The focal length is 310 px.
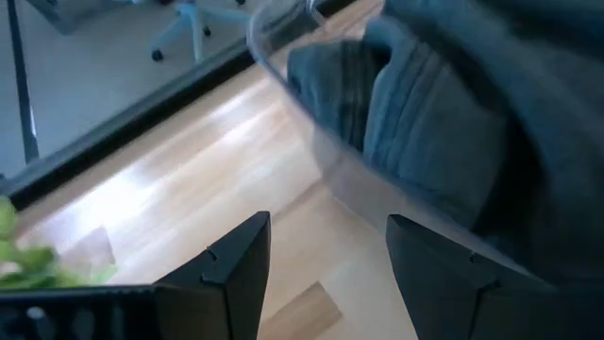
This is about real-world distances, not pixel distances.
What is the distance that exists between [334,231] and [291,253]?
0.093ft

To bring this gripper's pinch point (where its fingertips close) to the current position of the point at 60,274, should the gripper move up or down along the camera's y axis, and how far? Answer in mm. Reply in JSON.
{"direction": "down", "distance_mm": 47}

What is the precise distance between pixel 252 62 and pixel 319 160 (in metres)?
0.124

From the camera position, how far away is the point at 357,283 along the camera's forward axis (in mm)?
162

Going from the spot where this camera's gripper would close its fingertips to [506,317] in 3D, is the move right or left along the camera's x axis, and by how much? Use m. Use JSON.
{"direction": "right", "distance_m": 0.026}

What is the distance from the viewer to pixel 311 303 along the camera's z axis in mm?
162

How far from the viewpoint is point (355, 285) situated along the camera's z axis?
0.162 metres

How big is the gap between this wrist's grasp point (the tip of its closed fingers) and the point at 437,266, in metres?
0.042

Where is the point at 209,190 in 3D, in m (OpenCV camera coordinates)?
(-0.066, 0.012, 0.213)

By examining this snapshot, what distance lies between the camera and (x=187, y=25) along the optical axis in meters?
1.902

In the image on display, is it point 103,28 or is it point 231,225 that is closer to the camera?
point 231,225

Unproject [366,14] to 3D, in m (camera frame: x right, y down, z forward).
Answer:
(0.056, -0.142, 0.272)

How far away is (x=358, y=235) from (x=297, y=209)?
0.041 m

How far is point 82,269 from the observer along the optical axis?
0.657 ft

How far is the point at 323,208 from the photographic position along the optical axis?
18.8cm

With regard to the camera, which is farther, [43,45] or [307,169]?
[43,45]

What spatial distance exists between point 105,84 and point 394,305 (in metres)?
2.129

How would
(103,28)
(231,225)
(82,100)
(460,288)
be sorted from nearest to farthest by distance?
(460,288)
(231,225)
(82,100)
(103,28)

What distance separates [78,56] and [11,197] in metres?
2.325

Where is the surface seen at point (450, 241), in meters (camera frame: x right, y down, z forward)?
(0.040, 0.019, 0.083)

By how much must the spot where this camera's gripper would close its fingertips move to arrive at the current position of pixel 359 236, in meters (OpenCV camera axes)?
(0.021, 0.017, 0.065)

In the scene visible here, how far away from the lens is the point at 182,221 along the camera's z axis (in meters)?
0.205

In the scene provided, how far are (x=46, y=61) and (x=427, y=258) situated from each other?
277.9 centimetres

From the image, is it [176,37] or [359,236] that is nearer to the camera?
[359,236]

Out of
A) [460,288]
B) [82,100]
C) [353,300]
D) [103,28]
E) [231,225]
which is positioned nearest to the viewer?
[460,288]

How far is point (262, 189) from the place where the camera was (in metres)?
0.204

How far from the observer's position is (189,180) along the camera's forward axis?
0.724ft
